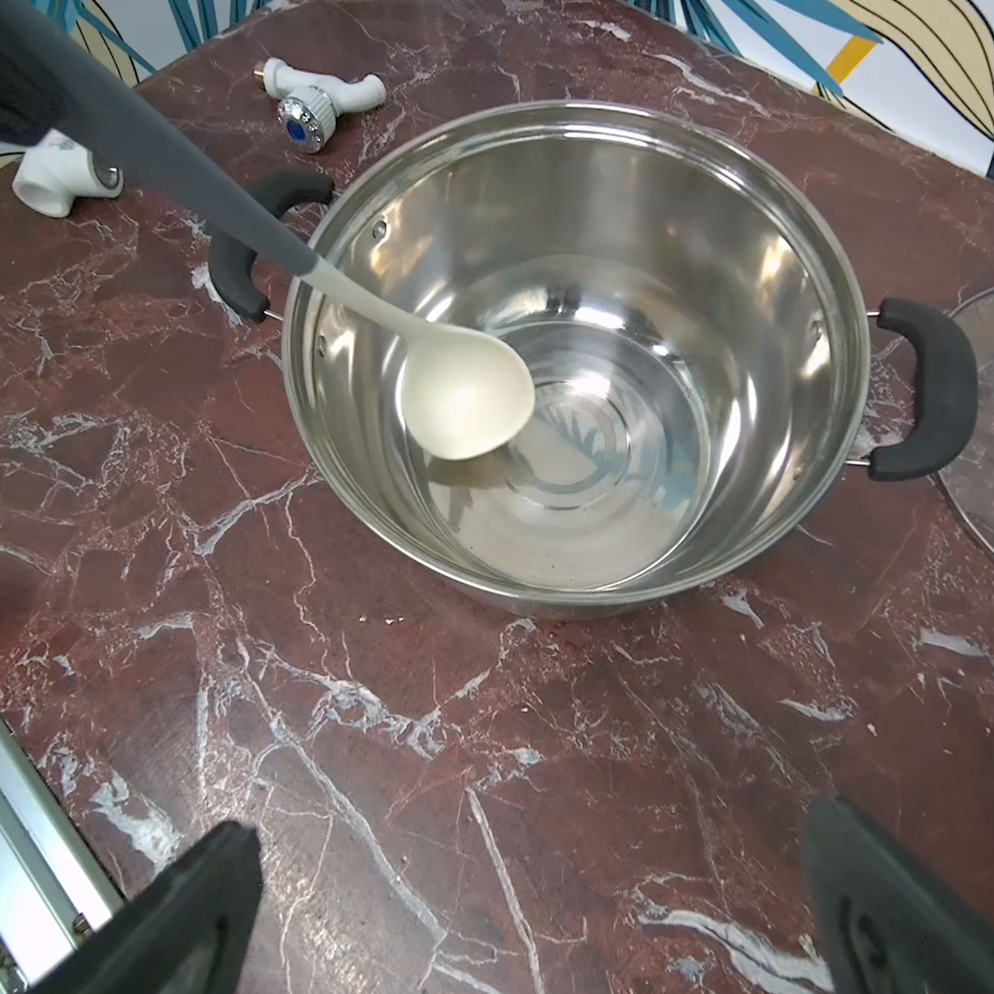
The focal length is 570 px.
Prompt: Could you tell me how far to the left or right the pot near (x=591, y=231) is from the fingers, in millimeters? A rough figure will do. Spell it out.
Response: Right: thirty-four millimetres.

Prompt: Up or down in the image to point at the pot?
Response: Up.

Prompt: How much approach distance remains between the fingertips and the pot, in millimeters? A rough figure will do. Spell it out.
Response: Three hundred fifteen millimetres.

